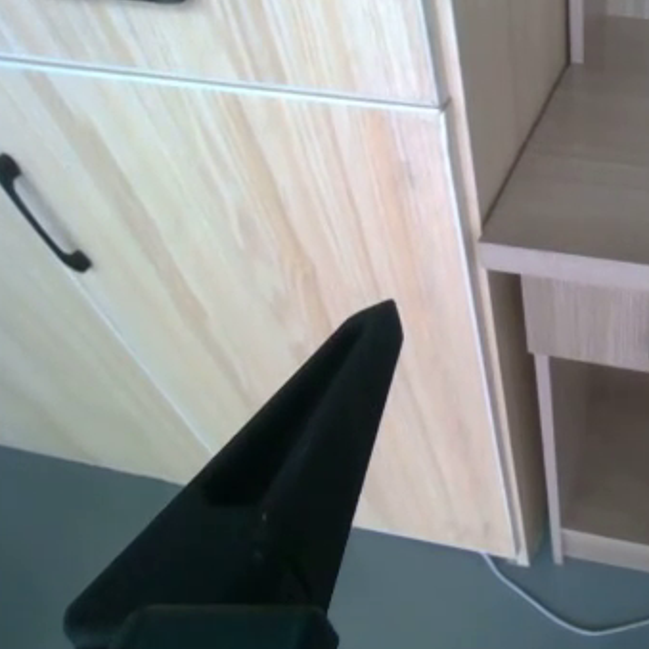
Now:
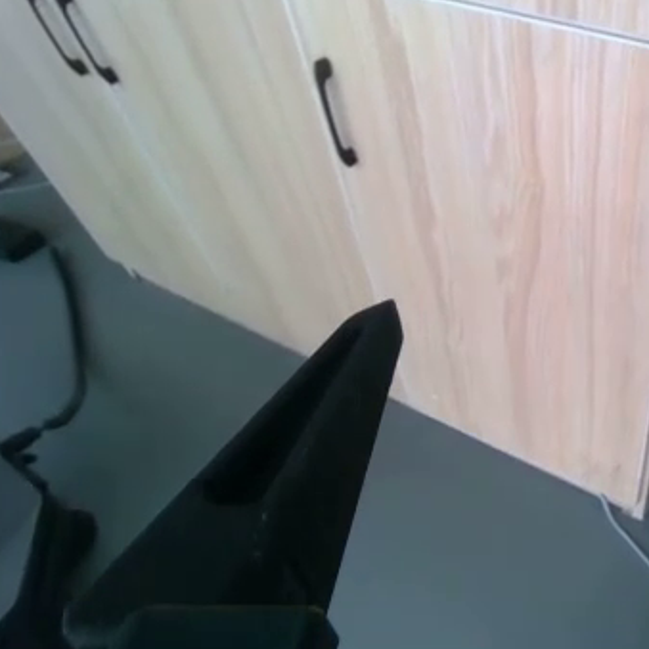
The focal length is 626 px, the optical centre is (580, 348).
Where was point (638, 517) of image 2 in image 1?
[524, 564]
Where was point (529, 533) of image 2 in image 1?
[410, 611]
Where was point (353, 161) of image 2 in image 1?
[85, 265]
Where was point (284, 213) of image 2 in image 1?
[26, 330]
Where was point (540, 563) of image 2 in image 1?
[427, 642]
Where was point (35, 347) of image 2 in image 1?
out of view
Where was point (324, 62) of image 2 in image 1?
[4, 160]
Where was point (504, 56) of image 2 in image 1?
[218, 132]
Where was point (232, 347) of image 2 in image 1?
[20, 480]
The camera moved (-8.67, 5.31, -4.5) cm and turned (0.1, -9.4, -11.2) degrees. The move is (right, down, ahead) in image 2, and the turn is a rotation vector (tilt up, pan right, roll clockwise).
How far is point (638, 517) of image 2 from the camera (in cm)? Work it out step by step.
Same point in image 1: (524, 564)
Lens distortion: small
Without the rotation = (524, 564) rotated by (-0.1, 9.4, 11.2) degrees = (585, 559)
Parallax in x = 585 - 638 = -53 px
Pixels from centre = 585 - 580 = 5 px
Depth = (focal length * move right - pixels from centre * move ahead) / parallax = (626 * (-8.67) - 5 * (-4.5)) / (-53) = (-5427.42 - (-22.5)) / (-53) = -5404.92 / (-53) = 102.0 cm
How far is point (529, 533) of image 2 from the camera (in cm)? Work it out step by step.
Same point in image 1: (410, 611)
Lens distortion: small
Without the rotation = (410, 611) rotated by (-0.1, 9.4, 11.2) degrees = (470, 576)
Parallax in x = 470 - 529 = -59 px
Pixels from centre = 470 - 580 = -110 px
Depth = (focal length * move right - pixels from centre * move ahead) / parallax = (626 * (-8.67) - (-110) * (-4.5)) / (-59) = (-5427.42 - 495) / (-59) = -5922.42 / (-59) = 100.4 cm
